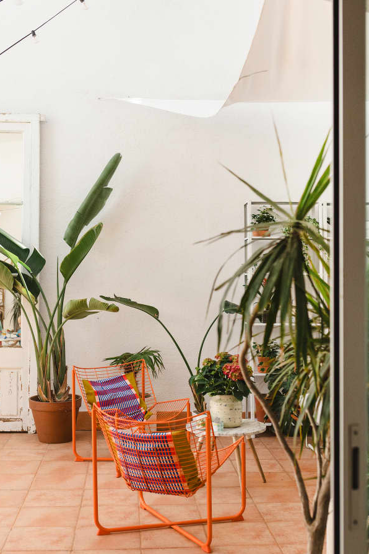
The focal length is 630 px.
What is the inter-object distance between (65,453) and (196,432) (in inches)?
68.6

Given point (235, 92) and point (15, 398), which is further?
point (15, 398)

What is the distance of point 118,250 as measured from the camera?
6.25m

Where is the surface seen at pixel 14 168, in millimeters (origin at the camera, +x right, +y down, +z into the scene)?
(-1634, -1043, 6117)

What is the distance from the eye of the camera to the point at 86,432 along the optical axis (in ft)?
19.9

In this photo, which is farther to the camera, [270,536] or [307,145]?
[307,145]

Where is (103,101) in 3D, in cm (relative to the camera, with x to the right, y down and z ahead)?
(-80, -172, 626)

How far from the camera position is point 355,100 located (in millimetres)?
1506

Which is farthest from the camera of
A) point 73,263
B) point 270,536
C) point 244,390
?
point 73,263

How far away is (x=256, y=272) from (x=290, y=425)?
2.09ft

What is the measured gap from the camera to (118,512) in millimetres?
3858

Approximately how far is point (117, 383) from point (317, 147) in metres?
3.34

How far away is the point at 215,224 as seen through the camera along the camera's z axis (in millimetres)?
6339

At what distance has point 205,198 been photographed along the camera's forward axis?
6342mm

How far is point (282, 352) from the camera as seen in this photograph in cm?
209

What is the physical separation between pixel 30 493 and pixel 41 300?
2.29m

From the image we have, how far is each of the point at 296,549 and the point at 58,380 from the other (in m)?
2.99

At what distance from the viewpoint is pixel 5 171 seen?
610 cm

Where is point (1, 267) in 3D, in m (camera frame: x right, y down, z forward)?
(-1.59, -0.08, 5.51)

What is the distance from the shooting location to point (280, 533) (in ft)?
11.6

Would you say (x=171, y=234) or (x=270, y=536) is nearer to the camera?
(x=270, y=536)

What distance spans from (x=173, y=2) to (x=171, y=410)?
156 inches

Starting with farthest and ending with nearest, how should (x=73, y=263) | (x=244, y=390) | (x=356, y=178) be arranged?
(x=73, y=263) > (x=244, y=390) > (x=356, y=178)
